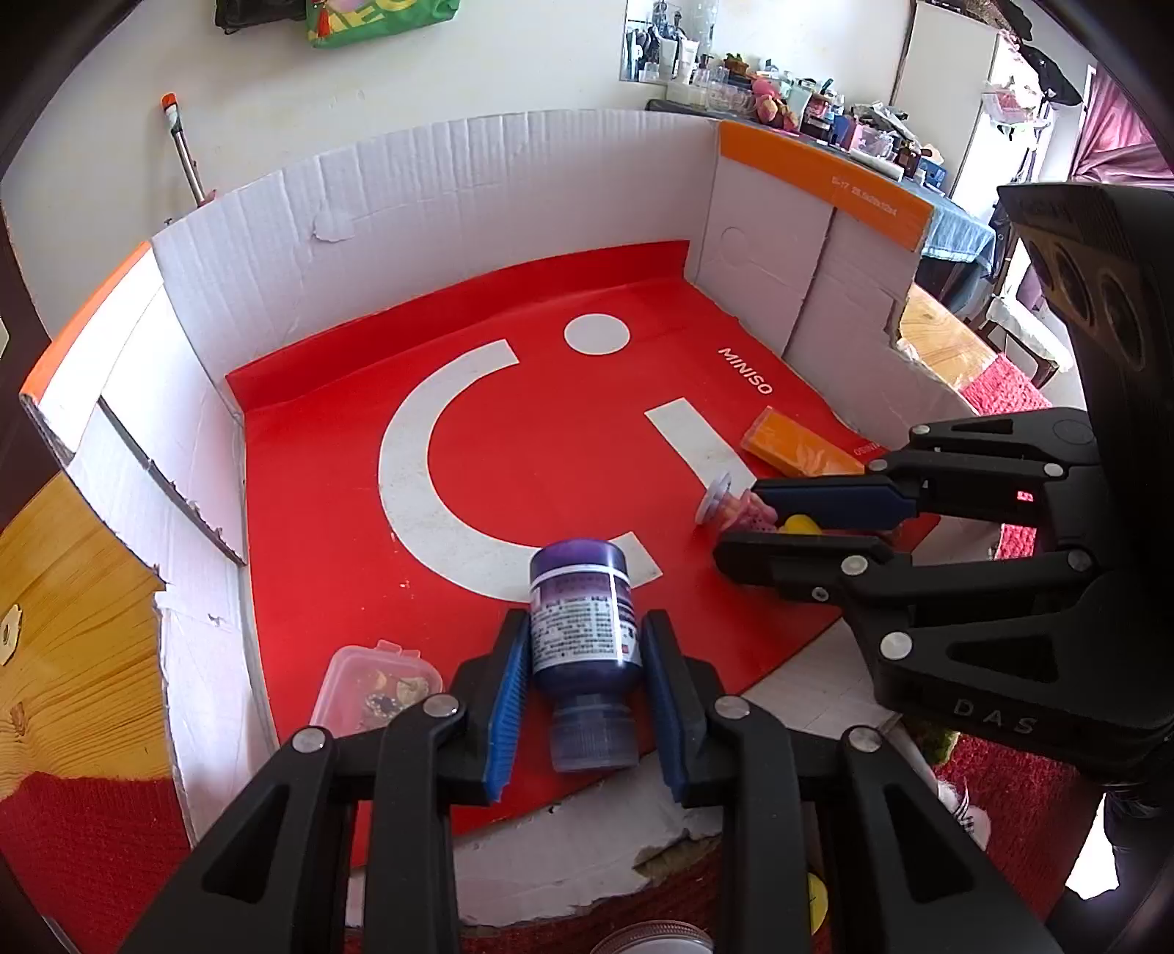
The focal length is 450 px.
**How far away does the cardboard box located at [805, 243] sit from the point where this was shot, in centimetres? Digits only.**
16.6

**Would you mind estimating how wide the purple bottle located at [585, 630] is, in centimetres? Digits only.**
2.5

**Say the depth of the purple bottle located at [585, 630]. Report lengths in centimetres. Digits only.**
10.0

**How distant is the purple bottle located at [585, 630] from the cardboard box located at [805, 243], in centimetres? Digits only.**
19.4

